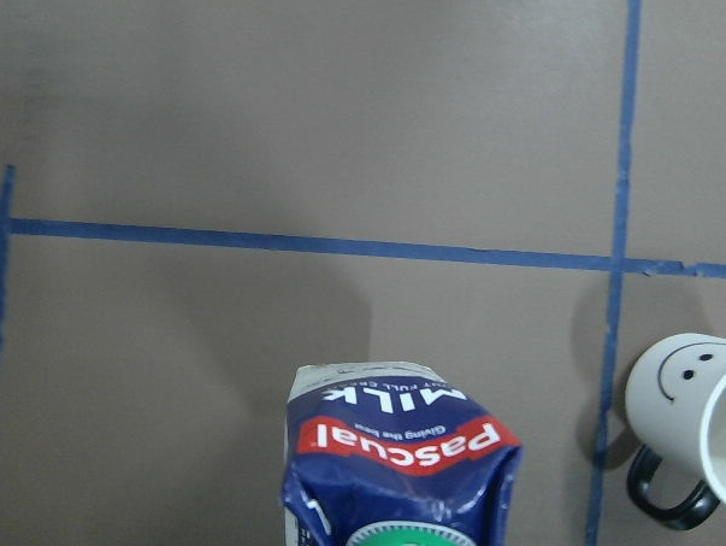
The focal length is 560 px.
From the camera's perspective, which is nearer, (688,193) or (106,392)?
(106,392)

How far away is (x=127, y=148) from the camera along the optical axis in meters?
0.353

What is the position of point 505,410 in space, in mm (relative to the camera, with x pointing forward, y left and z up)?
(380, -96, -93)

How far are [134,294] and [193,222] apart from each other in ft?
0.194

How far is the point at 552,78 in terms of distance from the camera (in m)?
0.376

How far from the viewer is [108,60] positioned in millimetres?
351

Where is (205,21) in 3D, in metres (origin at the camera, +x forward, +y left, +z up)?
(0.355, 0.100, 0.160)

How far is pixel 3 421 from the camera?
0.353m

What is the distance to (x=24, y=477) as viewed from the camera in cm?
35.5

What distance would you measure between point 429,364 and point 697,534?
23.2 centimetres

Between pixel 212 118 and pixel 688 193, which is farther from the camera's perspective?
pixel 688 193

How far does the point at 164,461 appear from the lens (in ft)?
1.188

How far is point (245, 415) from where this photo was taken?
1.199 feet

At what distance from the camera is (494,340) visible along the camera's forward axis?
1.240ft

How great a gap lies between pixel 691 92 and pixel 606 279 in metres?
0.143

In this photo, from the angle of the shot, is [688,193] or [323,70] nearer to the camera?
[323,70]

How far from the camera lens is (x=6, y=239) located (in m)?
0.349

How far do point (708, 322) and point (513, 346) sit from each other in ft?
0.467

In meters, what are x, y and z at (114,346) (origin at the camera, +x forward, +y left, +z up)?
(0.357, 0.157, -0.047)

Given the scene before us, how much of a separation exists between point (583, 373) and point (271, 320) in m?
0.215

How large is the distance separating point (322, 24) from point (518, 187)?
16.7cm
